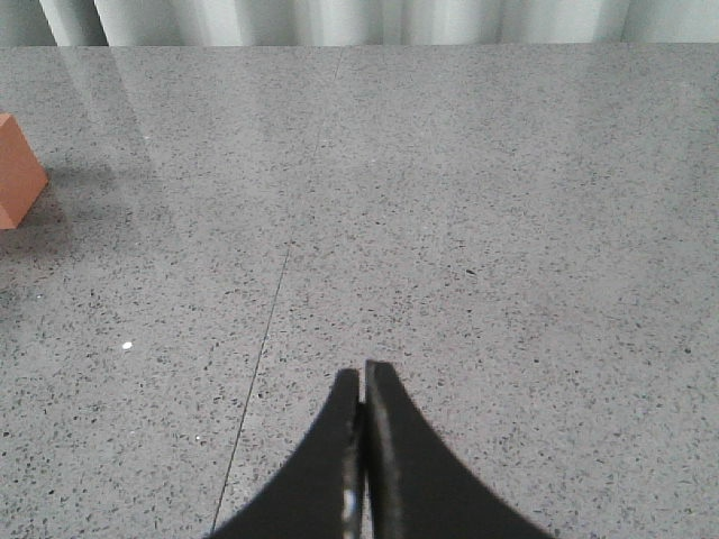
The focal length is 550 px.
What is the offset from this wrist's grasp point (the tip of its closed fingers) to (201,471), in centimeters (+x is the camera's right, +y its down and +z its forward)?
(-7.7, 7.1, 15.0)

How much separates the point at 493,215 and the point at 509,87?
201mm

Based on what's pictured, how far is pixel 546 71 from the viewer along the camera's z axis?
0.561 metres

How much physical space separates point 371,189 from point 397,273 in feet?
0.310

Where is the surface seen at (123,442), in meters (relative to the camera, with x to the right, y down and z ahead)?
(-0.117, 0.093, 0.279)

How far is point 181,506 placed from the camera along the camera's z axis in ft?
0.837

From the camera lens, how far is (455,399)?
0.952ft

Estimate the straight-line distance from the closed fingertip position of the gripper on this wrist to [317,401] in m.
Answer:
0.183

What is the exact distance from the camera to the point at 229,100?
1.782 ft

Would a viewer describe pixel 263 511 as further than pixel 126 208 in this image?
No

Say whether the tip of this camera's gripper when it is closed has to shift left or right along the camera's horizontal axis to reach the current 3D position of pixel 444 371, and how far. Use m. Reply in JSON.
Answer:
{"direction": "right", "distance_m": 0.045}

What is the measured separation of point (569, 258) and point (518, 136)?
0.153 metres

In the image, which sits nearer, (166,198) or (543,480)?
(543,480)

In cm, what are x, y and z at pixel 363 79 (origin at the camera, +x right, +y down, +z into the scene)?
(0.8, -18.0, 56.4)

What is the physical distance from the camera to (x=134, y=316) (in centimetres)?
34.1

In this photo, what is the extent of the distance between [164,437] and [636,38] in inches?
25.17

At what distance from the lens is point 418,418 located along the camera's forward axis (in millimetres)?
90

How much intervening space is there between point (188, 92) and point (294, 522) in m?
0.553

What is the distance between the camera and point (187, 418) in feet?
0.945

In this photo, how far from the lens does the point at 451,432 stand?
0.907ft

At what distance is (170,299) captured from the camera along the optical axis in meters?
0.350

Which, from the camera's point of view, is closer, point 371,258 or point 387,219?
point 371,258

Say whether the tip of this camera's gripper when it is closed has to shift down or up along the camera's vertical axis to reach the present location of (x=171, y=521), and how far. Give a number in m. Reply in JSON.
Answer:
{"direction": "down", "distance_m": 0.087}

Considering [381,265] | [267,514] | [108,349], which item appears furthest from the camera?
[381,265]

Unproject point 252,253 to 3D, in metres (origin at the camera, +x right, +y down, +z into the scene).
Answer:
(-0.071, -0.002, 0.379)

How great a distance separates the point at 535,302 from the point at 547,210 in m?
0.093

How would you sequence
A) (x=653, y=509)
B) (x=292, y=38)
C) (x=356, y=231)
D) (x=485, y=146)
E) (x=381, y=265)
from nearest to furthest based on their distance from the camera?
(x=653, y=509)
(x=381, y=265)
(x=356, y=231)
(x=485, y=146)
(x=292, y=38)
